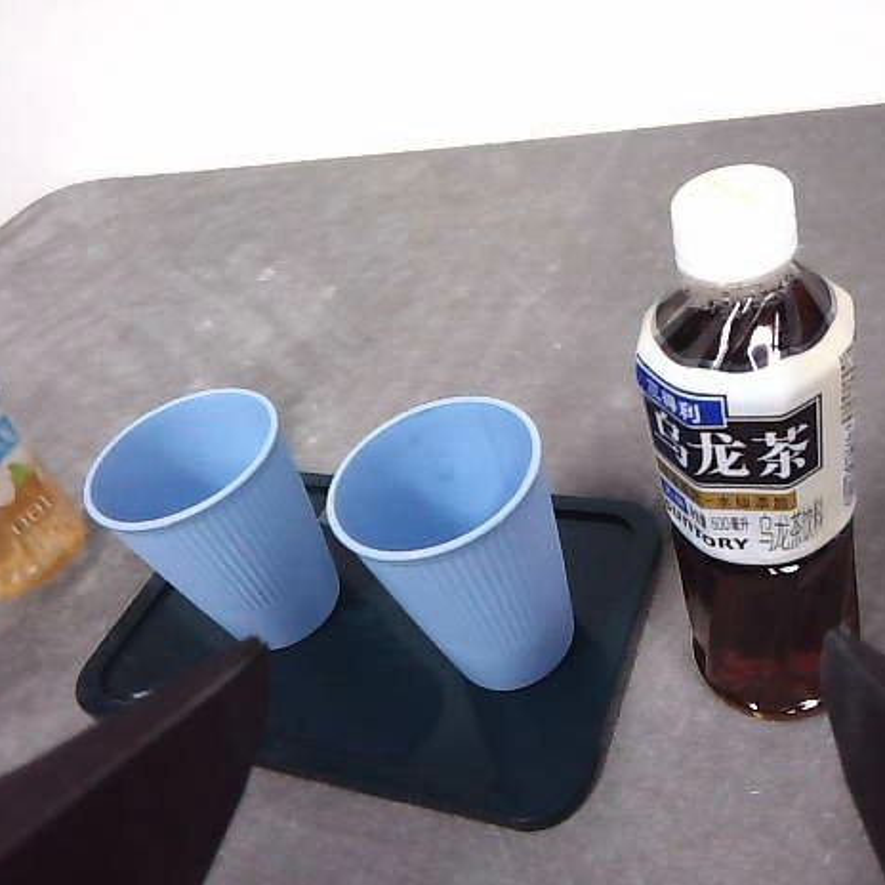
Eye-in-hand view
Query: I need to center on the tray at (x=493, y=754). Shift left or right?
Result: left
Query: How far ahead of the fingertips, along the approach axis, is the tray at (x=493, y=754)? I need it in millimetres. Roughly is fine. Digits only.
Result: 175
